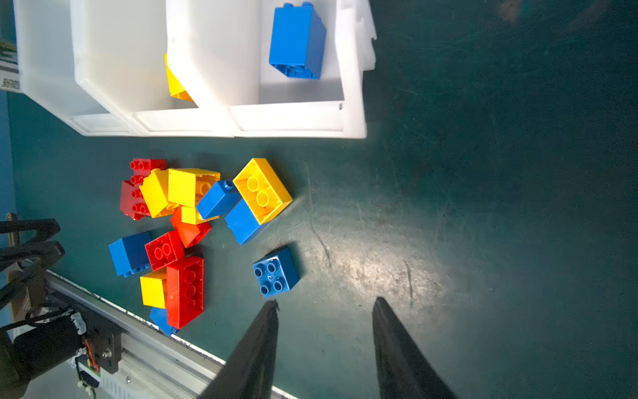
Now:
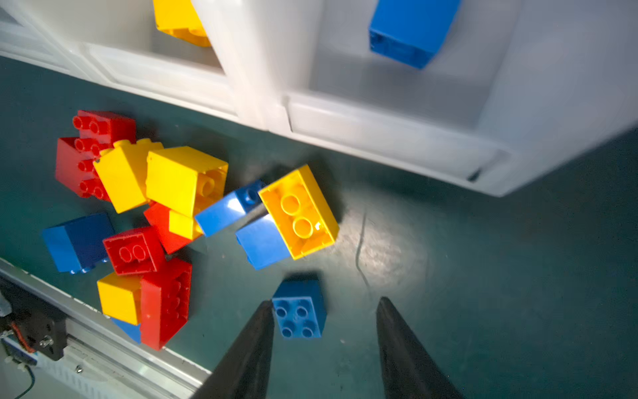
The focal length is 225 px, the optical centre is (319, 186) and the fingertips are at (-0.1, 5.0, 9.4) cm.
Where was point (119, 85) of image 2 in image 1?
[153, 133]
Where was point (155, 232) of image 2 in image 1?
[176, 233]
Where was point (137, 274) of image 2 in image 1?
[165, 266]
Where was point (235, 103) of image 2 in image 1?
[209, 123]
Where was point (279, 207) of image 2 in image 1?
[246, 187]
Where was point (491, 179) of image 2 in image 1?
[346, 124]
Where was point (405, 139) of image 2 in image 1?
[298, 115]
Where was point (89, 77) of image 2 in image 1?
[138, 133]
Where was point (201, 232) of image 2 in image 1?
[201, 219]
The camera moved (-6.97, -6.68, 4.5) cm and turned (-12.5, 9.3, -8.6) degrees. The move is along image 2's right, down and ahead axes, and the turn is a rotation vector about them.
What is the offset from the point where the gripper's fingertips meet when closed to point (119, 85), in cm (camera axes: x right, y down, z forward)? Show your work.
In image 1: (153, 133)
Lens distortion: small
Without the rotation = (153, 133) rotated by (12.5, -9.3, 8.6) degrees = (83, 28)
Shift in y = 28 − 85 = -57 px
Pixels from centre = 28 − 186 = -158 px
Depth = (focal length × move down − pixels from centre × move ahead) ÷ shift = (225 × (-6.68) − (-158) × 4.5) ÷ (-57) = (-1503 − (-711)) ÷ (-57) = -792 ÷ (-57) = 13.9 cm
Right of the camera ≈ -12.5 cm
Down from the camera ≈ -5.8 cm
Offset = (right, down, depth) − fingertips = (-12.5, -5.8, 13.9) − (-0.1, 5.0, 9.4) = (-12.4, -10.8, 4.5) cm
Between the fingers? no
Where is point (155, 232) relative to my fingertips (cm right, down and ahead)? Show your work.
In image 1: (176, 233)
Lens distortion: small
Without the rotation = (176, 233) rotated by (12.5, -9.3, 8.6) degrees = (118, 159)
Shift in y = 159 − 232 = -73 px
Pixels from centre = 159 − 186 = -27 px
Depth = (focal length × move down − pixels from centre × move ahead) ÷ shift = (225 × (-6.68) − (-27) × 4.5) ÷ (-73) = (-1503 − (-121.5)) ÷ (-73) = -1381.5 ÷ (-73) = 18.9 cm
Right of the camera ≈ -13.9 cm
Down from the camera ≈ 3.6 cm
Offset = (right, down, depth) − fingertips = (-13.9, 3.6, 18.9) − (-0.1, 5.0, 9.4) = (-13.8, -1.4, 9.5) cm
Between the fingers? no
